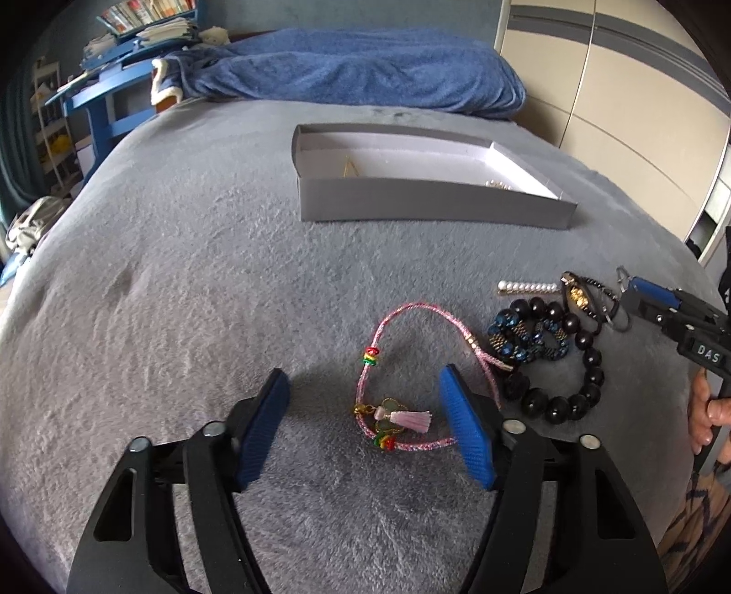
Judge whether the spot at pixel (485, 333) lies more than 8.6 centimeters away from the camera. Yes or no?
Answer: yes
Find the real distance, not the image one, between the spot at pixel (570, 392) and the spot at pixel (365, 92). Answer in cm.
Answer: About 98.2 centimeters, straight-line.
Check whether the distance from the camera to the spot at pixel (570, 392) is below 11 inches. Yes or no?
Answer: yes
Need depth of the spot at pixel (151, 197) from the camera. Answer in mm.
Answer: The spot at pixel (151, 197) sits about 217 millimeters away.
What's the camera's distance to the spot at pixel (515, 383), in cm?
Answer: About 11.8 centimeters from the camera.
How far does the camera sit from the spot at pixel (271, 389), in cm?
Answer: 9.5 centimeters.
